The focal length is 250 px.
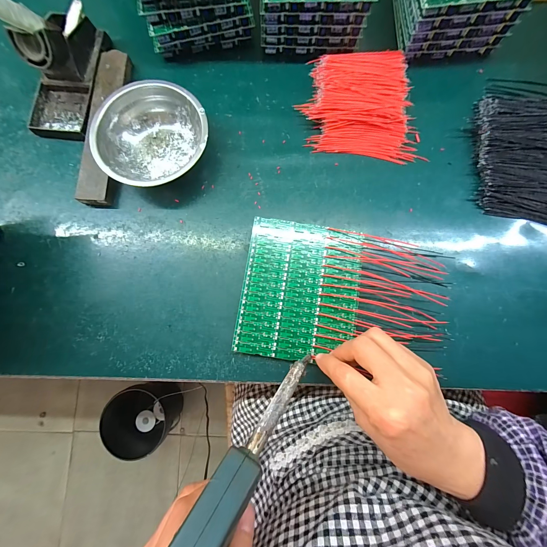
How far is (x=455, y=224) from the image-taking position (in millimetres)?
300

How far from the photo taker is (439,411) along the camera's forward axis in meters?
0.196

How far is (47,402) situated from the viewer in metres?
0.878

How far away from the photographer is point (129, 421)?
815 mm

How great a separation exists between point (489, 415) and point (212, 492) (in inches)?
10.06

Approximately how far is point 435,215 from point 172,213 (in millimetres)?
314

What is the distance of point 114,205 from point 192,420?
86.5 cm

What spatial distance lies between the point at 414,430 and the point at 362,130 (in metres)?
0.314

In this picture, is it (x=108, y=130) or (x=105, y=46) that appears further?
(x=105, y=46)

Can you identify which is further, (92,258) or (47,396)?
(47,396)

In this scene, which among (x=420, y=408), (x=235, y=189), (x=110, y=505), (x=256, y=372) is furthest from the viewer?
(x=110, y=505)

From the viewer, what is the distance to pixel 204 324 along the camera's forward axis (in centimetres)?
28.6

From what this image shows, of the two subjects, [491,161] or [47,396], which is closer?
[491,161]

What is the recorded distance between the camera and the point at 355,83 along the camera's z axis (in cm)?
31.0

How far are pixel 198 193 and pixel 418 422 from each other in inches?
12.23

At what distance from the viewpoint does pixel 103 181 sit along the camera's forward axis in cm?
29.9

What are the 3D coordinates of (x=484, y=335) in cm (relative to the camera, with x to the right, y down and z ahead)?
(23.0, 6.8, 27.8)

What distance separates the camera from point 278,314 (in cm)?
27.4

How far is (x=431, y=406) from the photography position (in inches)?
7.42

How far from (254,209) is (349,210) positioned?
4.53 inches

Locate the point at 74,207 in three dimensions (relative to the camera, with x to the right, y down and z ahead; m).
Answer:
(-0.242, -0.080, 0.309)

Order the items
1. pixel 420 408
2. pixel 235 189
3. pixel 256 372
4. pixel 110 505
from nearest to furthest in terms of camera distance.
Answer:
1. pixel 420 408
2. pixel 256 372
3. pixel 235 189
4. pixel 110 505

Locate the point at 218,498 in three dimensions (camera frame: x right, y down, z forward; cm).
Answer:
(-3.4, 14.2, 16.0)
